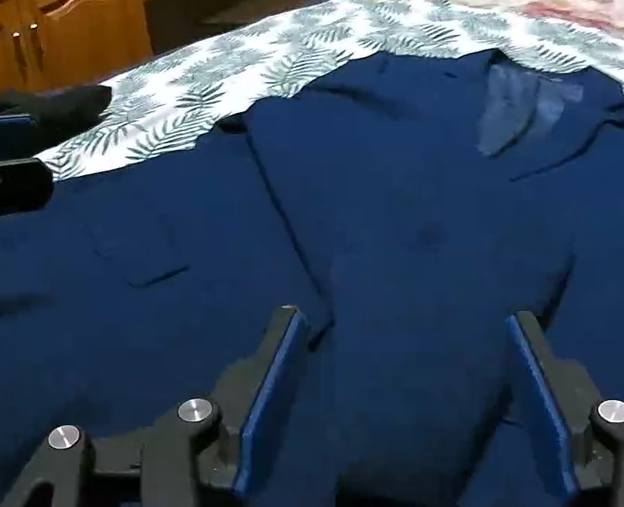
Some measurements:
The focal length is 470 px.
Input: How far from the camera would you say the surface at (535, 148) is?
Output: ~36.8 centimeters.
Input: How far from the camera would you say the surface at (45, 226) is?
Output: ~33.6 centimeters.
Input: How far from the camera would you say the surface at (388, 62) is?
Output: ~55.1 centimeters.
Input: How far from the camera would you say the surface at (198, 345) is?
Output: ~24.9 centimeters.
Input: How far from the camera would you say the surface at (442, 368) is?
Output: ~18.5 centimeters.
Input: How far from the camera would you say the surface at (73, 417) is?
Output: ~20.9 centimeters.
